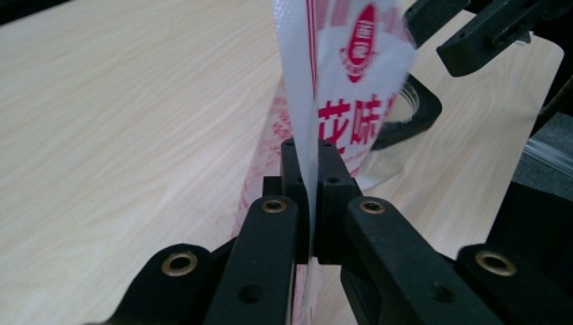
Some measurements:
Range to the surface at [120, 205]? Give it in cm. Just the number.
24.5
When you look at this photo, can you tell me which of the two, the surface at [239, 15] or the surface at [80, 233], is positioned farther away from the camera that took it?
surface at [239, 15]
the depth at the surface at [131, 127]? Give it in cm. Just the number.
29.4
